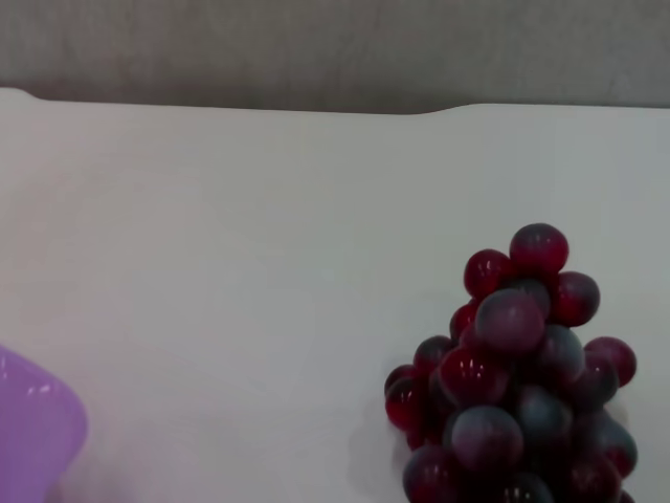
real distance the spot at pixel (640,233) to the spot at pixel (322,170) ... 19.4 cm
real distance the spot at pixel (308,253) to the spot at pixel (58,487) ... 16.4 cm
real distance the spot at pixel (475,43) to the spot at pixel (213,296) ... 27.8 cm
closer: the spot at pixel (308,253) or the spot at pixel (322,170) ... the spot at pixel (308,253)
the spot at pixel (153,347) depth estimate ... 29.0 cm
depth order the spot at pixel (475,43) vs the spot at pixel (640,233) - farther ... the spot at pixel (475,43)
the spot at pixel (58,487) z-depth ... 23.2 cm
